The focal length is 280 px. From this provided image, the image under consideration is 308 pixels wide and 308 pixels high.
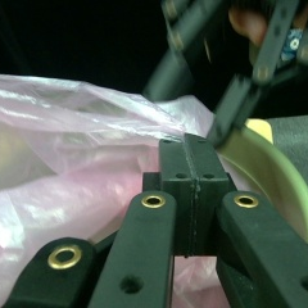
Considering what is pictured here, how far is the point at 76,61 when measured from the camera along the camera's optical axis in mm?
1214

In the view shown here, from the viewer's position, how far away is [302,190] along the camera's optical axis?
145mm

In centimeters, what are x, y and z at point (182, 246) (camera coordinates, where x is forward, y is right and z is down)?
(8.9, 0.9, 3.0)

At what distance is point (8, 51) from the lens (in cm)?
129.0

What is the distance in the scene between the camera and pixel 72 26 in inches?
43.38

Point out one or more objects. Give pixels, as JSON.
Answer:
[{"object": "bag", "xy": [4, 159]}]

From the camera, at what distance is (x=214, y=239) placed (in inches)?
3.37

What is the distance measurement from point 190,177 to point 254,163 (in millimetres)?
119

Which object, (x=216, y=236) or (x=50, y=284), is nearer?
(x=50, y=284)

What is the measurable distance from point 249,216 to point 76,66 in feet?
4.221

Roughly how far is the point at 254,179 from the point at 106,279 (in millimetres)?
163

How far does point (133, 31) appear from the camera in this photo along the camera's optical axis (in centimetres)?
103.5

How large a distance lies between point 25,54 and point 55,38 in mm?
210

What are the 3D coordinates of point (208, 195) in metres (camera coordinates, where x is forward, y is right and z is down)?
(0.083, 0.016, 0.013)

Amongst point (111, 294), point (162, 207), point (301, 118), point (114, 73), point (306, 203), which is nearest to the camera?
point (111, 294)

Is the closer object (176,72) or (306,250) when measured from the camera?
(306,250)

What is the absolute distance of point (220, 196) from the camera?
0.083 m

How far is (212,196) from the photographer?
0.273 feet
